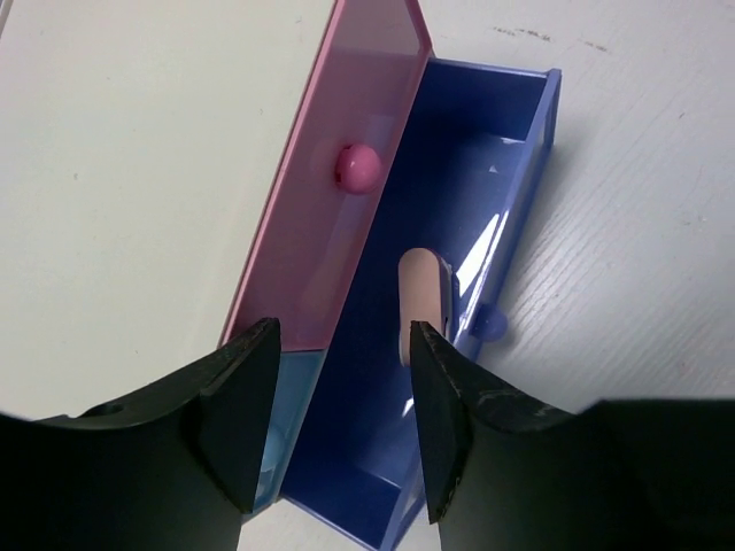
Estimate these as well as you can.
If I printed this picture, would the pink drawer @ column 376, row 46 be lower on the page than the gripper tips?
no

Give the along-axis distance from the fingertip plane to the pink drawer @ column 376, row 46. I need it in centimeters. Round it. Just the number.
9

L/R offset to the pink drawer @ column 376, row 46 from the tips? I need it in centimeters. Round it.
1 right

